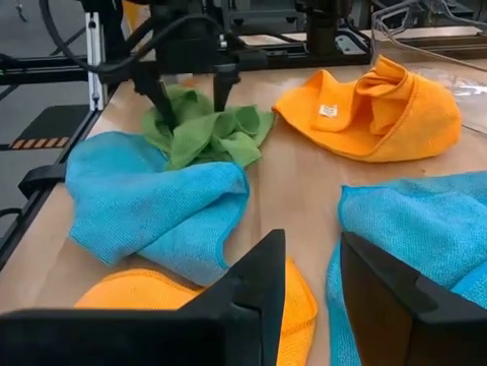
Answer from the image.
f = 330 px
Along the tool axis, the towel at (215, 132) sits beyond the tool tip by 247 millimetres.
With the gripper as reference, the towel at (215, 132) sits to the left.
